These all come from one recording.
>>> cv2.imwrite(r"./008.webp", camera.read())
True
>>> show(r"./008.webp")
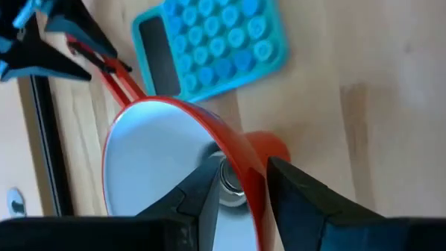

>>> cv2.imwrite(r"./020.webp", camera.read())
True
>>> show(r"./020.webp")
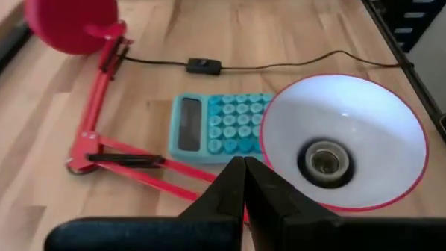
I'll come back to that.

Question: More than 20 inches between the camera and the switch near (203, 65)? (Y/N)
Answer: N

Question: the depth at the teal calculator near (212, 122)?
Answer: roughly 13.2 inches

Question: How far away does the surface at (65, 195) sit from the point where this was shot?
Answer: roughly 12.0 inches

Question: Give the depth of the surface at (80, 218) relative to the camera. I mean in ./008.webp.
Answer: roughly 1.4 inches

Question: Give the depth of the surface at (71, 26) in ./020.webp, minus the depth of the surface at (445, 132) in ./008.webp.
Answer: 9.4 inches

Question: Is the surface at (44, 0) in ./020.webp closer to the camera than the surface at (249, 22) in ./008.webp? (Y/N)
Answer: N

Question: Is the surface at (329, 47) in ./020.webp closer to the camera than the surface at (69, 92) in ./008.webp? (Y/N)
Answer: N

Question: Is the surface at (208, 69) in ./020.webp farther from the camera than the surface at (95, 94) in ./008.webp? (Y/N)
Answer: Y

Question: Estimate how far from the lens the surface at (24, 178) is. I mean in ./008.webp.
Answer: roughly 18.2 inches

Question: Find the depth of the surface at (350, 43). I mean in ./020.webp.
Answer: roughly 18.2 inches

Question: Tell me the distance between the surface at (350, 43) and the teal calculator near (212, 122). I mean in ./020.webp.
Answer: roughly 12.9 inches

